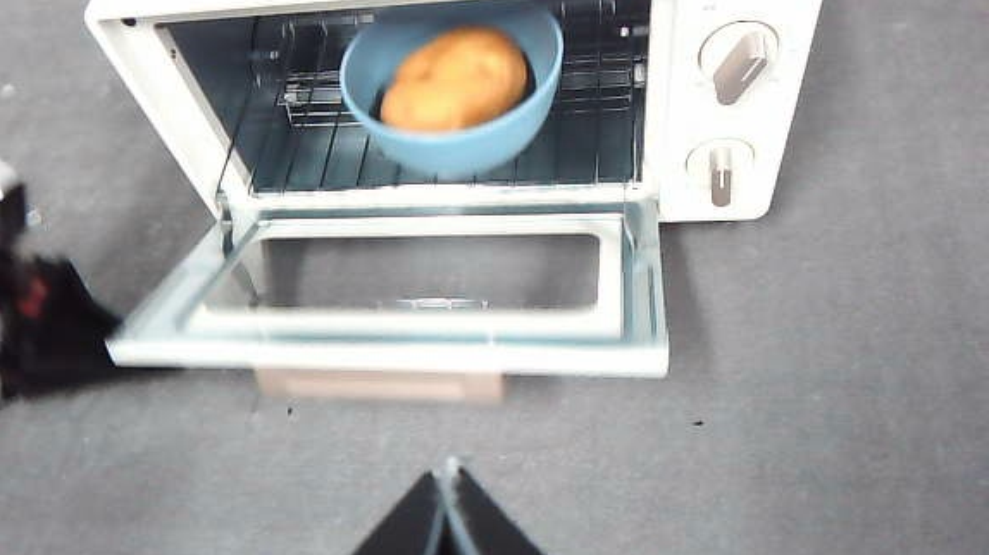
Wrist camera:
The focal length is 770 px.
Lengthwise, the orange-brown potato comes in at around eight centimetres.
The orange-brown potato appears at a camera distance of forty-two centimetres.
